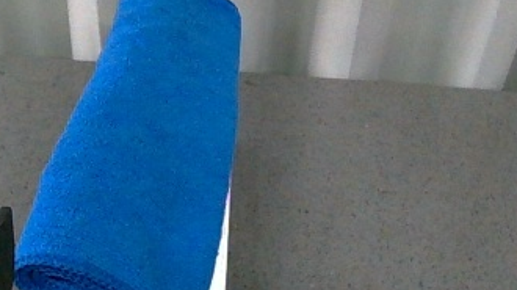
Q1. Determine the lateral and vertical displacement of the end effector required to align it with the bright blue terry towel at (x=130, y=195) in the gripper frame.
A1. left: 46 millimeters / down: 120 millimeters

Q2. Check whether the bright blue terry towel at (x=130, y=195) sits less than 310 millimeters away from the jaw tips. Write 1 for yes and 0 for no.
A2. 1

